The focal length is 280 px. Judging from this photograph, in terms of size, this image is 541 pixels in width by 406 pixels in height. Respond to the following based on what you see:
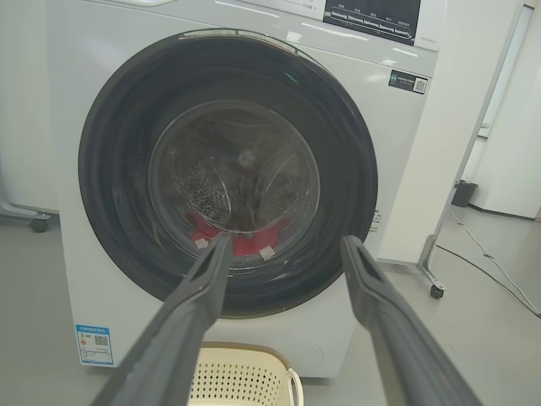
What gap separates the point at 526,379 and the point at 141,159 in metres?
1.180

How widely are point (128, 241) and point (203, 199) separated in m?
0.155

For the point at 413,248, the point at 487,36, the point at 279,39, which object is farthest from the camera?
the point at 413,248

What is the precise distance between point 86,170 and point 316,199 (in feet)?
1.223

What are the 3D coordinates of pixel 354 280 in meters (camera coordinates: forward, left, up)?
(0.082, -0.026, -0.024)

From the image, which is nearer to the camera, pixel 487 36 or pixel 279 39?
pixel 279 39

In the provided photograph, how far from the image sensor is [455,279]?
130.0 centimetres

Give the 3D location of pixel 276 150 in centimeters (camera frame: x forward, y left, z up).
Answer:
(49.6, -1.1, 9.3)

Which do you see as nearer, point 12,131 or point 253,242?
point 253,242

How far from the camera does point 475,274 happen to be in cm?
138.9

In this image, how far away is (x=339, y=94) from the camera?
394mm

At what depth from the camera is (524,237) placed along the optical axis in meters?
2.267

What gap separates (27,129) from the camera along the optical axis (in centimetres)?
101.7

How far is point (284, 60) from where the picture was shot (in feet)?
1.281

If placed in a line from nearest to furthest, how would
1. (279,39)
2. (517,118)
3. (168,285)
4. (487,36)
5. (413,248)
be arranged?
(279,39), (168,285), (487,36), (413,248), (517,118)

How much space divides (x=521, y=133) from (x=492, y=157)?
0.323 metres

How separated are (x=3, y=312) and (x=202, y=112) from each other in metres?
0.761

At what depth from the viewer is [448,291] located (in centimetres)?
117.9

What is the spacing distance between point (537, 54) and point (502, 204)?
149.6cm

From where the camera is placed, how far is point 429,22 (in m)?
0.395

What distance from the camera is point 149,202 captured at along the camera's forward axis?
19.55 inches

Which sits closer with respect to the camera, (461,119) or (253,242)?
(253,242)

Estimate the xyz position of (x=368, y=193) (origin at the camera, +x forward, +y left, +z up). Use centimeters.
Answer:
(45.4, -16.4, 1.5)
